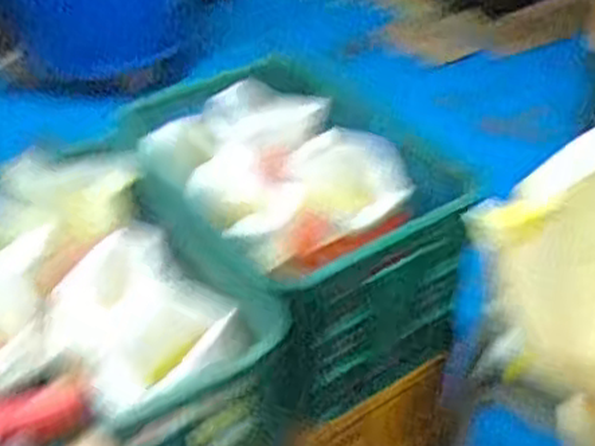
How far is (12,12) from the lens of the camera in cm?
209.4

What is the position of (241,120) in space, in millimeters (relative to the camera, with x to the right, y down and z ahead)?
(-94, -172, 1295)

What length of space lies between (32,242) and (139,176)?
184 mm

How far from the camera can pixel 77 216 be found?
3.634 feet

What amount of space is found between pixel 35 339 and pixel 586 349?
712 mm

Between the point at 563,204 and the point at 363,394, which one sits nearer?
the point at 563,204

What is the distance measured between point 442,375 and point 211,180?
0.463 m

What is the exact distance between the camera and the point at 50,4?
2.116 metres

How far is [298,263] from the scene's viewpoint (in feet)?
3.471

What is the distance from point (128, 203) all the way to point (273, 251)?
0.236 meters

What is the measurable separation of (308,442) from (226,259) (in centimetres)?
33.8

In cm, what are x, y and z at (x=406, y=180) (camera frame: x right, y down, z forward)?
(16.5, -6.4, 116.9)

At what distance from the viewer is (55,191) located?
3.667 ft

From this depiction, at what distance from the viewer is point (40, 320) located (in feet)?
3.338

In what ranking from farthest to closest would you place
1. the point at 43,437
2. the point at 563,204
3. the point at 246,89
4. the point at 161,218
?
the point at 246,89
the point at 161,218
the point at 43,437
the point at 563,204

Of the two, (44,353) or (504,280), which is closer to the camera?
(504,280)

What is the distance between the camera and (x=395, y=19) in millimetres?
2826

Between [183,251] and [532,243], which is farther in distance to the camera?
[183,251]

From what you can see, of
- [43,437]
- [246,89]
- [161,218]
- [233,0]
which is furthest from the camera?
[233,0]

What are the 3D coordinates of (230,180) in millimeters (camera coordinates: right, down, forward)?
(-102, -64, 1174)

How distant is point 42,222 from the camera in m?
1.090

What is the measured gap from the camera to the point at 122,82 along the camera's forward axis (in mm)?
2188

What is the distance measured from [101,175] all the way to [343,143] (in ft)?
1.192
